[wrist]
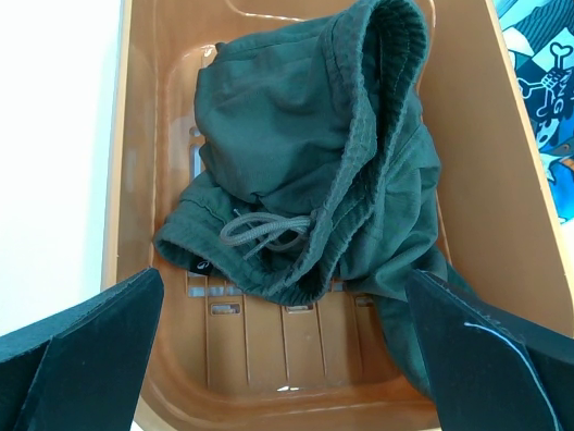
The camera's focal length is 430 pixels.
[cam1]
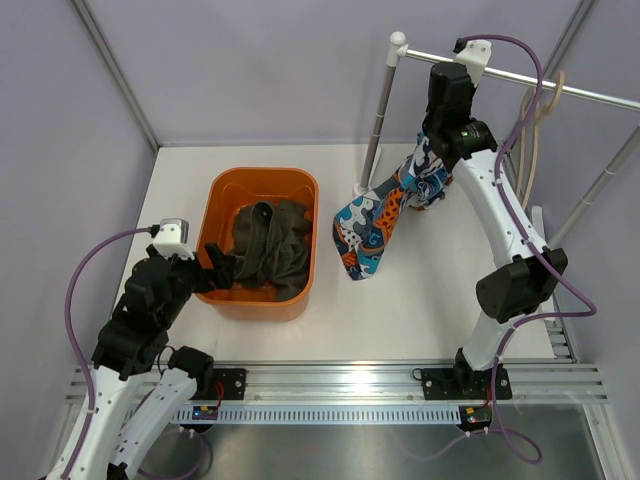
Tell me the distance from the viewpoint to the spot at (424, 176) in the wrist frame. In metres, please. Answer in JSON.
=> {"value_m": 0.334}
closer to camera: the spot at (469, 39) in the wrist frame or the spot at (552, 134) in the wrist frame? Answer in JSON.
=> {"value": "spot at (469, 39) in the wrist frame"}
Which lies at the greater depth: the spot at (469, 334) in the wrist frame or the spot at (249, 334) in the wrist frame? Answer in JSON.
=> {"value": "spot at (249, 334) in the wrist frame"}
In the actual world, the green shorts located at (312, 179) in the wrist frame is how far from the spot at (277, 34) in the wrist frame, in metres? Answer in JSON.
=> {"value_m": 0.117}
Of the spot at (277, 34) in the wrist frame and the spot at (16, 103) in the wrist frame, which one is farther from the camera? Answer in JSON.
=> {"value": "spot at (16, 103) in the wrist frame"}
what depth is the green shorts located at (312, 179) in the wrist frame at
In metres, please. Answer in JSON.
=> {"value_m": 0.305}
